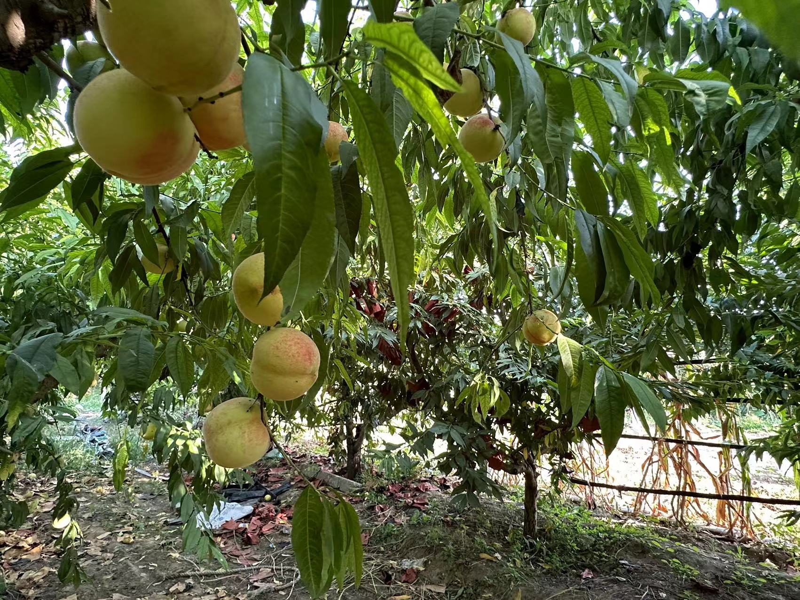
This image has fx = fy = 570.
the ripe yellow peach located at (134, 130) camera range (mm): 353
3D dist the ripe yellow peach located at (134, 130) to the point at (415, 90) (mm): 176
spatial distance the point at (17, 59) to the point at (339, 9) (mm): 225
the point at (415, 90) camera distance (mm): 323
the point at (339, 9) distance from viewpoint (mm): 358
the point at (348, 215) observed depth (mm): 436
